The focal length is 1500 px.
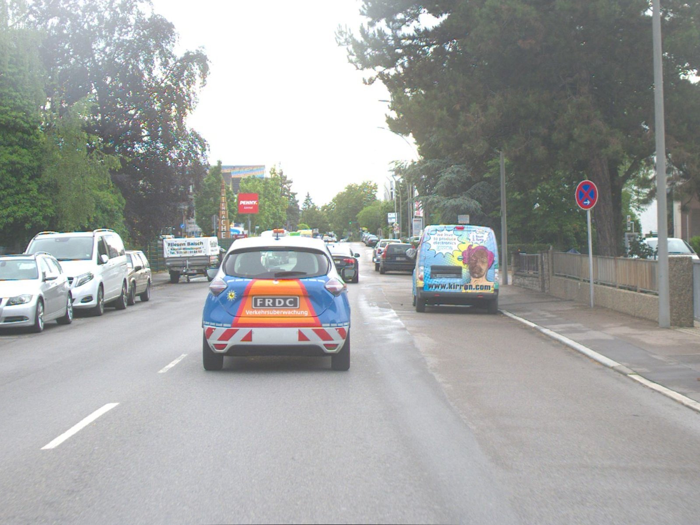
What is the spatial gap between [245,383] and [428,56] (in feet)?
70.7

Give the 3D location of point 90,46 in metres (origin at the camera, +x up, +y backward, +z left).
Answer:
(9.72, -67.76, 11.77)

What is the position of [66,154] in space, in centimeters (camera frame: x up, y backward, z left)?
(308, -4303, 817)

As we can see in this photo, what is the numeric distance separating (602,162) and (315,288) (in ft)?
72.1

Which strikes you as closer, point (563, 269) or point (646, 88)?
point (646, 88)

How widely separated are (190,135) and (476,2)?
32816 millimetres

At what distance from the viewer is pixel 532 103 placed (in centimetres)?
3412

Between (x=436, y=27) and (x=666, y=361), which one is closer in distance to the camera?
(x=666, y=361)

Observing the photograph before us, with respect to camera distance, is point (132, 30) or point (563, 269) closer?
point (563, 269)

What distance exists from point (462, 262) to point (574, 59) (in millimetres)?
6161

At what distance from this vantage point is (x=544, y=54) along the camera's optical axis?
3417 cm

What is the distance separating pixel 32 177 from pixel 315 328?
27753mm

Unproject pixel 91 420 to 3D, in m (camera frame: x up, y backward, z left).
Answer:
(-1.31, -12.50, 2.16)

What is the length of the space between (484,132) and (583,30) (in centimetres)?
454

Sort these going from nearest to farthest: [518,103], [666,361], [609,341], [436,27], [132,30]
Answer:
[666,361], [609,341], [518,103], [436,27], [132,30]

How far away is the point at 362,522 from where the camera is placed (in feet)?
26.8

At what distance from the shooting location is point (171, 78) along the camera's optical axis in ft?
223

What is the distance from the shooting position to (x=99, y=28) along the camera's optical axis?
66120mm

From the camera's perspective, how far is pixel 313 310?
1640 centimetres

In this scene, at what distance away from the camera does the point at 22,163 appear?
42.0 meters

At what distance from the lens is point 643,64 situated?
3872cm

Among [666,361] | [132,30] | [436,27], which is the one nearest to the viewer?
[666,361]

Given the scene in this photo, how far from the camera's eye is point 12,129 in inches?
1670
